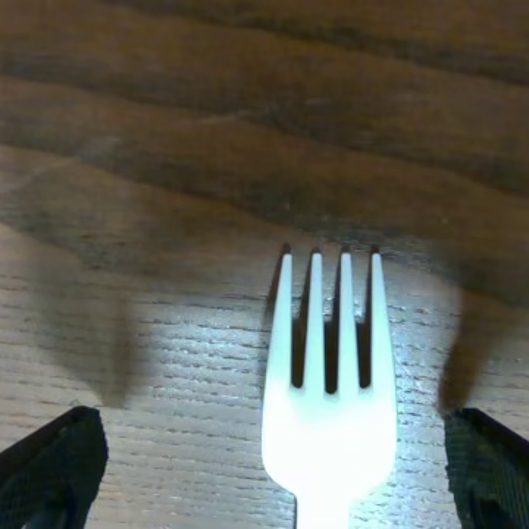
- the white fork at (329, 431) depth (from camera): 3 inches
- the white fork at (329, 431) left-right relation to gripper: right
